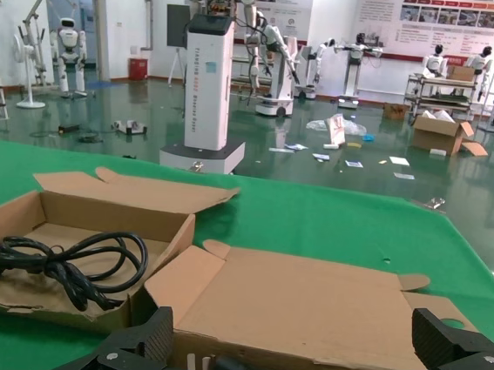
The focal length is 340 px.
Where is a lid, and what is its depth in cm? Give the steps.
Location: (138, 191)
Edges: (35, 174), (220, 203)
Span in the image = √((220 − 35)² + (203 − 174)²) = 187 px
Physical span ≈ 30.8 cm
Distance = focal length × physical span / span in the image = 340 × 30.8 / 187 = 56.0 cm
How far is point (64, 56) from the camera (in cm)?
525.9
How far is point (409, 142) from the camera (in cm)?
484.3
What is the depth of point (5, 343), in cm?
31.8
